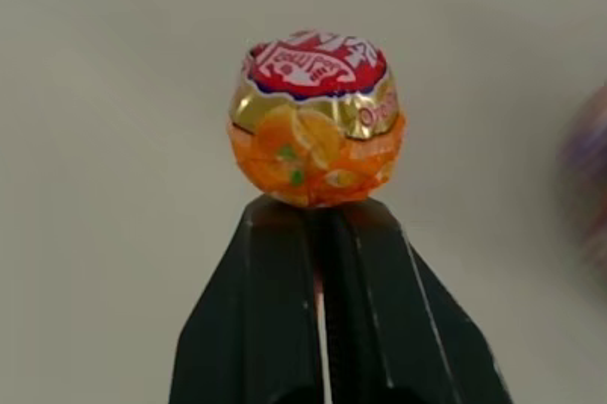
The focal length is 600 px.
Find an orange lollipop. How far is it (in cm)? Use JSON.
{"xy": [314, 117], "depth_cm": 8.3}
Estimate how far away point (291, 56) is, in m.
0.089
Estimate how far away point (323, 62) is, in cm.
8.7
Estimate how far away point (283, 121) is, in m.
0.083
